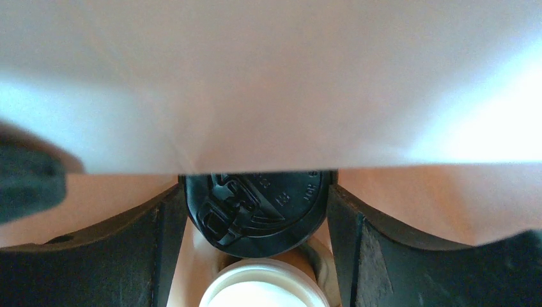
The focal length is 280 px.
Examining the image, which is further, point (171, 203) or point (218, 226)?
point (218, 226)

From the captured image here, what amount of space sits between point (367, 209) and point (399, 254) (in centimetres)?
3.7

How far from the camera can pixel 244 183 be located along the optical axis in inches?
5.77

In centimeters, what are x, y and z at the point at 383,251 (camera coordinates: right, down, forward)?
(3.1, 2.6, 7.5)

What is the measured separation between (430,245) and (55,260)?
8.1 cm

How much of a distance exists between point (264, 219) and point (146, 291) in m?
0.070

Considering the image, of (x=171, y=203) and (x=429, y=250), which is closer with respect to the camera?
(x=429, y=250)

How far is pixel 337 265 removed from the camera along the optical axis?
0.407 feet

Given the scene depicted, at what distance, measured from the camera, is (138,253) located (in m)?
0.088

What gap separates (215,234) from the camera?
0.494 ft

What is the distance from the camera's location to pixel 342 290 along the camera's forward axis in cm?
11.7

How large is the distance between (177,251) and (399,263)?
3.84 inches

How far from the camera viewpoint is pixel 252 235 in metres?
0.153

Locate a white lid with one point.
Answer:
[262, 288]

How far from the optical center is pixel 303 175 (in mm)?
142

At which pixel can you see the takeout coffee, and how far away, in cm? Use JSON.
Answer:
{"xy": [255, 218], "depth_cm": 15.2}

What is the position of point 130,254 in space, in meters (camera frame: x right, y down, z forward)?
(-0.043, 0.030, 0.083)

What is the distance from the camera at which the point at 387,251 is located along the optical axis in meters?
0.073

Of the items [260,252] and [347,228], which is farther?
[260,252]
